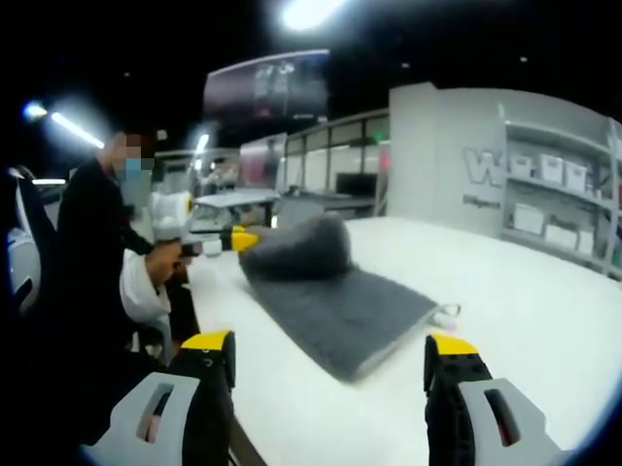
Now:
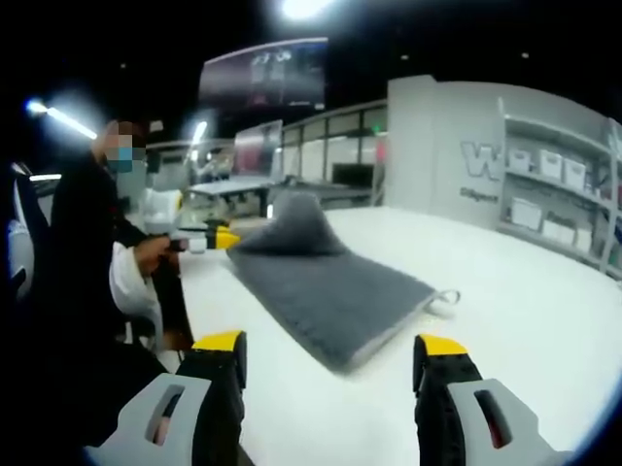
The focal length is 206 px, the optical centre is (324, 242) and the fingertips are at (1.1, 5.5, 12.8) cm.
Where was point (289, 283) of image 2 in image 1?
[297, 297]
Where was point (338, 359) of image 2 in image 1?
[345, 370]
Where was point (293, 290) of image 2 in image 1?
[301, 304]
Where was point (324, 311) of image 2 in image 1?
[331, 324]
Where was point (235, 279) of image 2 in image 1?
[246, 292]
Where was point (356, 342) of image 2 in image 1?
[362, 353]
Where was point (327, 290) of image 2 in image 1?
[333, 305]
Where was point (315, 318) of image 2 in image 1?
[323, 331]
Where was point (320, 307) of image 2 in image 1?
[327, 320]
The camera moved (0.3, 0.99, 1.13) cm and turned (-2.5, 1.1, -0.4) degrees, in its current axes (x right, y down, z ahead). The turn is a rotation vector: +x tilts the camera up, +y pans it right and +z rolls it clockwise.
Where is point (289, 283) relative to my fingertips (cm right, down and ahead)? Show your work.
In image 1: (297, 297)
Lens distortion: small
With the camera's turn undone = (297, 297) rotated by (2.5, -1.1, 0.4) degrees = (293, 287)
Shift in x = 293 − 289 = 4 px, too small to triangulate
Depth ≈ 26.8 cm
Right of the camera ≈ -4.7 cm
Down from the camera ≈ 5.6 cm
Offset = (right, down, depth) − fingertips = (-4.7, 5.6, 26.8) − (1.1, 5.5, 12.8) = (-5.8, 0.1, 14.0) cm
If I closed now, would that point be between the fingertips? no
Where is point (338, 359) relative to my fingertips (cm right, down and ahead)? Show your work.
In image 1: (345, 370)
Lens distortion: too large to triangulate
Depth ≈ 16.1 cm
Right of the camera ≈ 1.3 cm
Down from the camera ≈ 10.4 cm
Offset = (right, down, depth) − fingertips = (1.3, 10.4, 16.1) − (1.1, 5.5, 12.8) = (0.2, 4.9, 3.3) cm
If I closed now, would that point be between the fingertips? no
